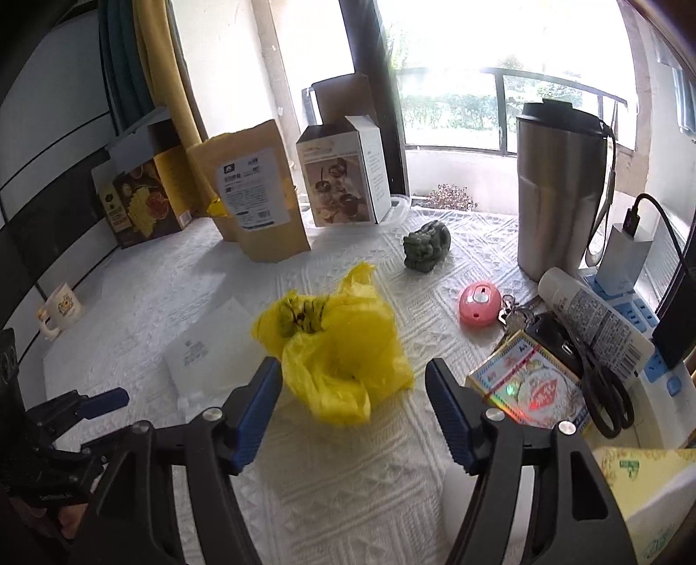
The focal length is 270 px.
<question>Of the two, the spot at pixel [354, 174] and the spot at pixel [132, 391], which one is farther back?</question>
<answer>spot at pixel [354, 174]</answer>
<question>Can you tell how far the spot at pixel [429, 128] is from the camera, in cm? Number only.</question>
<answer>166.2</answer>
<question>Report the depth value at the spot at pixel [276, 335]. [cm] Number only.</question>
<answer>17.1</answer>
<question>How far from the camera would you say the spot at pixel [142, 277] is, in cm? Number only.</question>
<answer>42.8</answer>
<question>Next: the spot at pixel [195, 288] or the spot at pixel [505, 98], which is closer to the camera?</question>
<answer>spot at pixel [195, 288]</answer>
<question>What's the spatial distance between the spot at pixel [354, 174] and the spot at pixel [132, 391], in cm? Number only.</question>
<answer>37.6</answer>
<question>dist the spot at pixel [195, 288] to the spot at pixel [276, 335], in cm? Number only.</question>
<answer>25.1</answer>
<question>Taking depth into account, what's the distance between the spot at pixel [429, 128] and the spot at pixel [142, 277], in cm? Number only.</question>
<answer>197.8</answer>
